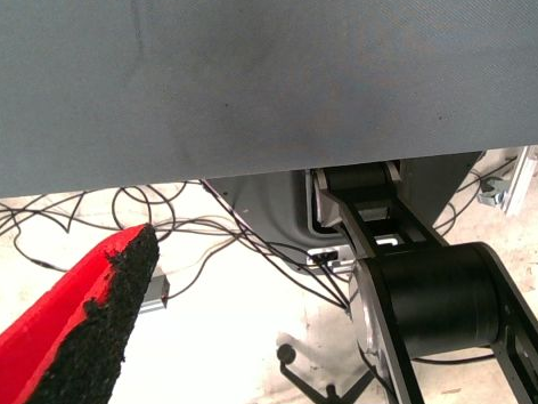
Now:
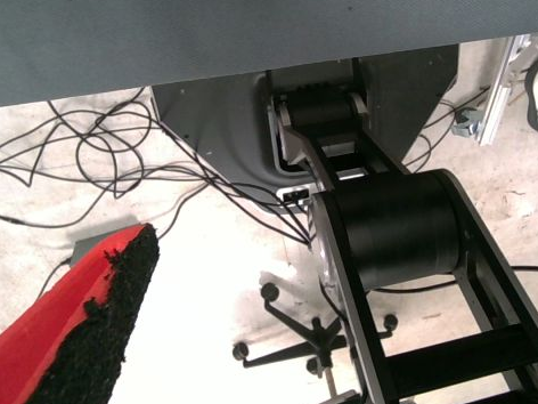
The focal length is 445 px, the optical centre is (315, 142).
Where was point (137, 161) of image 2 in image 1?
[169, 213]
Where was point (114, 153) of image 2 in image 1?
[150, 204]
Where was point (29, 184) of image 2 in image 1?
[67, 230]
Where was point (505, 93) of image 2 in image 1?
[531, 164]
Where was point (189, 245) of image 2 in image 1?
[211, 300]
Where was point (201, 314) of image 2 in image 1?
[214, 373]
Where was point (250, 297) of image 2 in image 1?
[265, 358]
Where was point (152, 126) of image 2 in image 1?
[189, 181]
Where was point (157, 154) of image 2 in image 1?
[190, 208]
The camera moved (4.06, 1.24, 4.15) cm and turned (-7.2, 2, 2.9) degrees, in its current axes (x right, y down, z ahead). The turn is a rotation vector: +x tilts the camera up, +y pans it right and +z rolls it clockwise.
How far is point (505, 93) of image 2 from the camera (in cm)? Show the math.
In image 1: (531, 164)
Lens distortion: small
With the camera's turn undone = (531, 164) rotated by (7.2, -2, -2.9) degrees = (512, 98)
Parallax in x = 512 - 505 = 7 px, too small to triangulate
Depth by eye ≈ 121.7 cm
